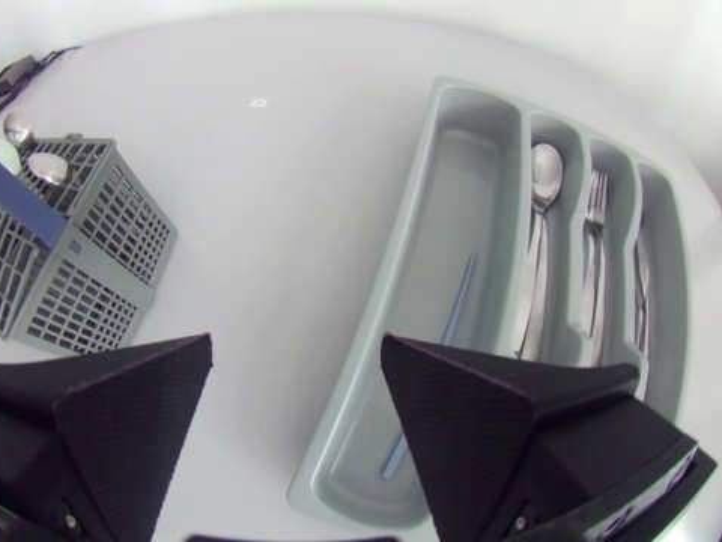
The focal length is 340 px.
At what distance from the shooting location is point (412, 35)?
0.412 m

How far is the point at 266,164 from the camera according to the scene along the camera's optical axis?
0.305 meters

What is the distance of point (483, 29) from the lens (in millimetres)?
433

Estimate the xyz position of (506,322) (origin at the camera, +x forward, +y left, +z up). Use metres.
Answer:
(0.195, -0.089, -0.032)

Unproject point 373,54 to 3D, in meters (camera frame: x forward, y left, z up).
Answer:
(0.386, -0.028, 0.280)

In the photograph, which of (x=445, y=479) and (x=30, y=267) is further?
(x=30, y=267)

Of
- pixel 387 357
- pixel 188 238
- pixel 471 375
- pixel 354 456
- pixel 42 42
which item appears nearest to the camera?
pixel 471 375

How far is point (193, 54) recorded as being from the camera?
0.410m

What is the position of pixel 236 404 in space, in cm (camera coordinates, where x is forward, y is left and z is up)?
(21.8, 8.4, -9.6)

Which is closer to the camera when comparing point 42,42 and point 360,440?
point 360,440

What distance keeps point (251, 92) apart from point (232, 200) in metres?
0.166

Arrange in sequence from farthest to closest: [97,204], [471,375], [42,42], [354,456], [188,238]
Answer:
[42,42], [188,238], [354,456], [97,204], [471,375]

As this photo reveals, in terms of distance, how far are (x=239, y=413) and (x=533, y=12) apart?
2.096 feet

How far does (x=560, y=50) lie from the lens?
1.365 feet

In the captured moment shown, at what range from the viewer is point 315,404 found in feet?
0.724

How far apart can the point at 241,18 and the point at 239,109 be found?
0.293 metres

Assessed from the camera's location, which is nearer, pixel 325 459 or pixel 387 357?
pixel 387 357

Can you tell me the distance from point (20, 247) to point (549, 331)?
36.6cm

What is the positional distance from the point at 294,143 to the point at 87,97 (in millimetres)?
438

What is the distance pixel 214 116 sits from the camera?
339mm

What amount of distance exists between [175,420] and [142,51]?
670mm

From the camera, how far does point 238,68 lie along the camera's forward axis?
382 mm

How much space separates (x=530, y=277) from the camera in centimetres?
25.1
